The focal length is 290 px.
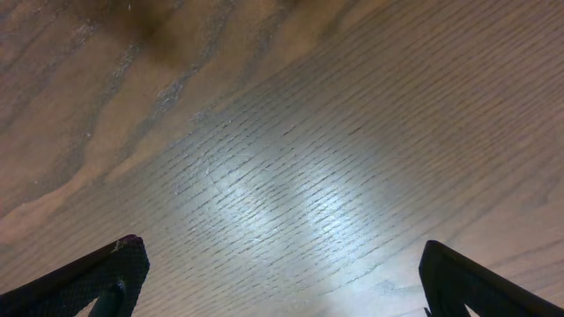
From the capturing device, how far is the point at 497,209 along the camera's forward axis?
0.667ft

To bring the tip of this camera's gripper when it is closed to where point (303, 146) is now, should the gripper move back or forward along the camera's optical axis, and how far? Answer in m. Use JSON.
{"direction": "forward", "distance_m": 0.073}

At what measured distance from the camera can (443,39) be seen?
0.483ft

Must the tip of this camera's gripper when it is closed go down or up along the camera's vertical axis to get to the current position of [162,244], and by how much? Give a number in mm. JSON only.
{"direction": "down", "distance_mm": 23}

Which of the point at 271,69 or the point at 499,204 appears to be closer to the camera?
the point at 271,69

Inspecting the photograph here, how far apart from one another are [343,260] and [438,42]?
0.154 metres

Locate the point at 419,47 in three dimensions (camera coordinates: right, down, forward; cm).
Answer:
(7.3, -5.7, 14.8)

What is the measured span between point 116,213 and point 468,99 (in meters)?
0.222

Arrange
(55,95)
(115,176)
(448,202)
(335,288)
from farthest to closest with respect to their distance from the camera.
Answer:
(335,288) > (448,202) > (115,176) > (55,95)

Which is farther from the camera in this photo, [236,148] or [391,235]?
[391,235]

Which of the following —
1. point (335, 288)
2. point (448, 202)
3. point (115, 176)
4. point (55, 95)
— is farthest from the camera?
point (335, 288)

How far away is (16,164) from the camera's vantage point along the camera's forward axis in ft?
0.517

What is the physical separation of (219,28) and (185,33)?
0.054 ft

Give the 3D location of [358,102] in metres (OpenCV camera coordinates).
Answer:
(0.044, -0.030, 0.158)

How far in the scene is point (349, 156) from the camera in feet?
0.568

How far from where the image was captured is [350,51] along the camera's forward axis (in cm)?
14.6

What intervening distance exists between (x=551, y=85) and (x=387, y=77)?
3.93 inches

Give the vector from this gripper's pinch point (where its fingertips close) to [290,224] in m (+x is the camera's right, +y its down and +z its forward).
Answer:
(0.008, 0.010, 0.097)

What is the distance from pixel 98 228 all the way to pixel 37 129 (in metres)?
0.069

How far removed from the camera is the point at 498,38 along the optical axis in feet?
0.491

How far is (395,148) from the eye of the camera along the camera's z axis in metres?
0.173

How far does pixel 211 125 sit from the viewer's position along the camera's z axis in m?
0.157

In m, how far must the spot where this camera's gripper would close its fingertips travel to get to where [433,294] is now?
0.049

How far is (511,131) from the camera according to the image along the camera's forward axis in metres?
0.176

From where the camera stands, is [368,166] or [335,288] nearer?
[368,166]

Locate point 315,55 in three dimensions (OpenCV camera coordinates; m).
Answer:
(0.019, -0.052, 0.145)

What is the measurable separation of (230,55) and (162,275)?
0.522 feet
